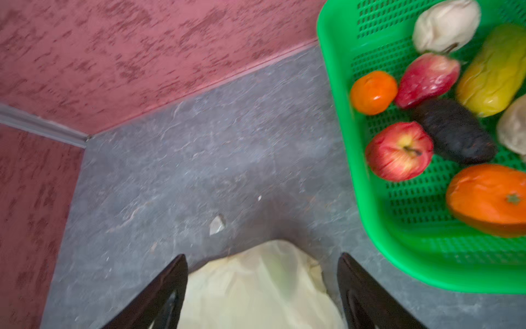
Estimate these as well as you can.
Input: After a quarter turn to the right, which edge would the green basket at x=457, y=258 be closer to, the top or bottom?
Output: bottom
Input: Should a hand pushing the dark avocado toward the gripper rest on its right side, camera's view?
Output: yes
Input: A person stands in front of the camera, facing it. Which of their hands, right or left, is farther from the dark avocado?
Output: right
